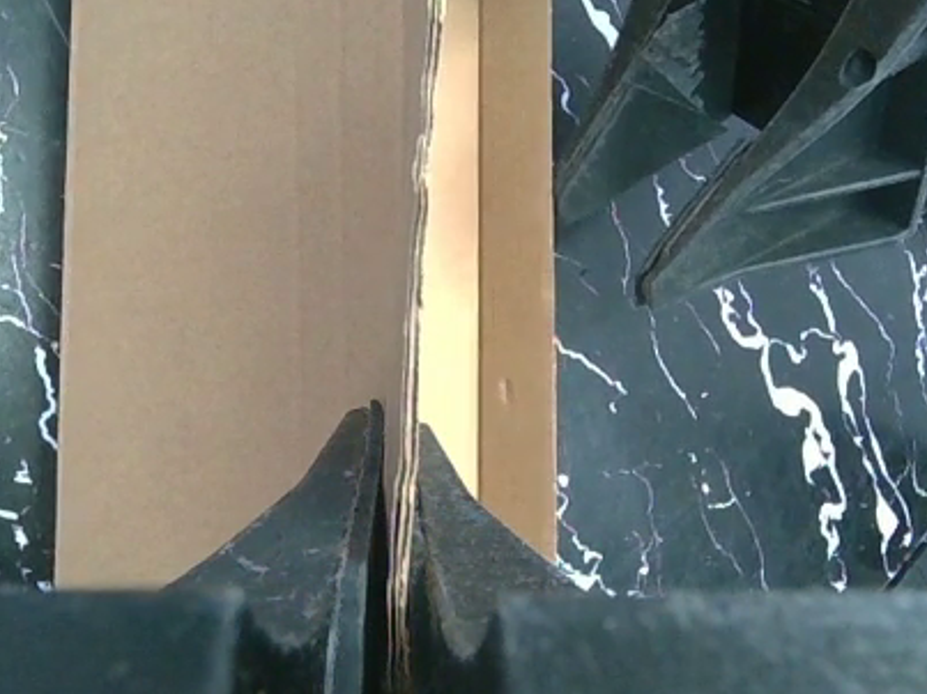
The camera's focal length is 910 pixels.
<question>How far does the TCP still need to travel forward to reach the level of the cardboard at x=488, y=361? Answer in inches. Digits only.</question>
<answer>4.0</answer>
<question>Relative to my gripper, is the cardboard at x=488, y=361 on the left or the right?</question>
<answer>right</answer>
